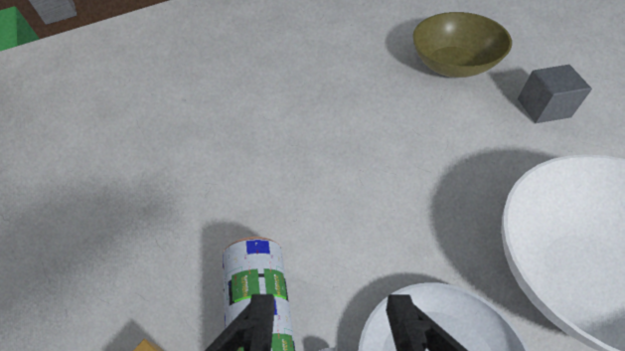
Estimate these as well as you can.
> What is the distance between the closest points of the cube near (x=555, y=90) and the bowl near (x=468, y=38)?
3.7 cm
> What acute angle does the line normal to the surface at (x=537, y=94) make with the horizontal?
0°
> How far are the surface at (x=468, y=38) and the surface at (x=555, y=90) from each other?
16.0 cm
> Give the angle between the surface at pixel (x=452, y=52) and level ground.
1°
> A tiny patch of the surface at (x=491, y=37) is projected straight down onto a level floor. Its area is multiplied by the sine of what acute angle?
32°
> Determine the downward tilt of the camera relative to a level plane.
52°
